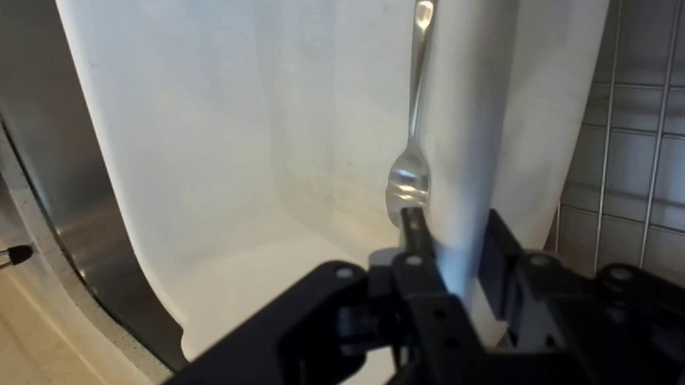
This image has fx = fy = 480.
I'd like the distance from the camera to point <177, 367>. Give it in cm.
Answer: 42.7 cm
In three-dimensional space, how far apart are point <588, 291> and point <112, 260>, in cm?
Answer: 55.4 cm
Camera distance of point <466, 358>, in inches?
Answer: 3.3 in
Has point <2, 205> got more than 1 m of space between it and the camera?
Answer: No
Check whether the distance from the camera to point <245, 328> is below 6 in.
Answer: Yes
